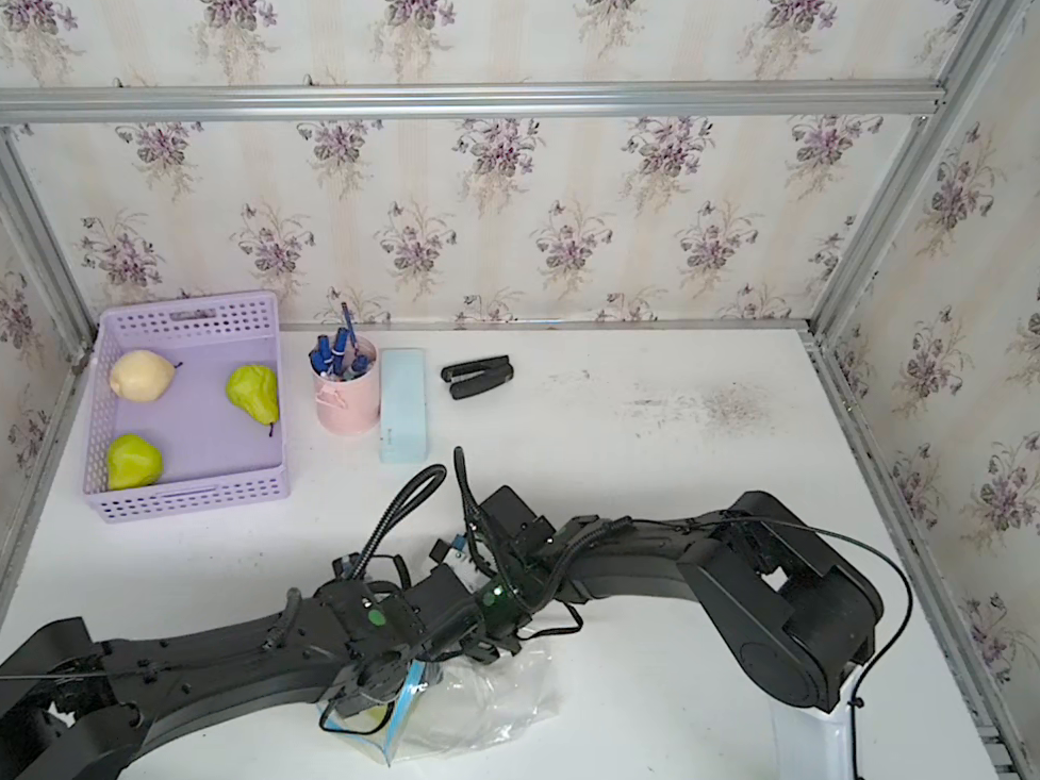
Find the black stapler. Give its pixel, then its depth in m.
(478, 375), 1.134 m
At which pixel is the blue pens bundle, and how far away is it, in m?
(342, 357), 1.075 m
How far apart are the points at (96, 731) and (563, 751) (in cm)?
55.1
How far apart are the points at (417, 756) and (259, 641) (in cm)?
28.5
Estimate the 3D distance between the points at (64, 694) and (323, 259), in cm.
81.4
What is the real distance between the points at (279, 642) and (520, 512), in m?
0.345
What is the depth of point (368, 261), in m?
1.183
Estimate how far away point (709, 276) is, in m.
1.217
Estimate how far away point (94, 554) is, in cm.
97.3
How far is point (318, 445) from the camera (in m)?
1.098
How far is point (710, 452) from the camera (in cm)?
109.1
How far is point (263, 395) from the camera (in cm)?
107.8
